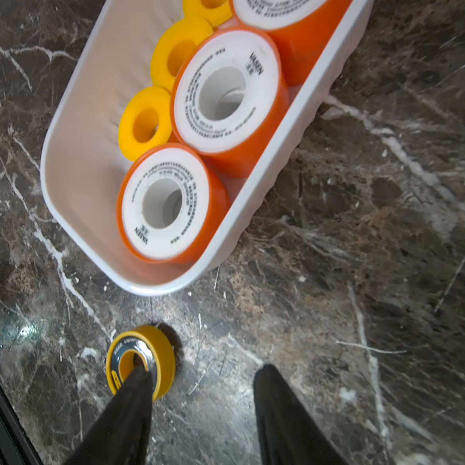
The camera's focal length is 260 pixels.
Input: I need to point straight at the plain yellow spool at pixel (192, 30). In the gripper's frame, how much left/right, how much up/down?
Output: left 0.4 inches, up 5.0 inches
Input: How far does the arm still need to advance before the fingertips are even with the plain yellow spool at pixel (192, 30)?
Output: about 7.0 inches
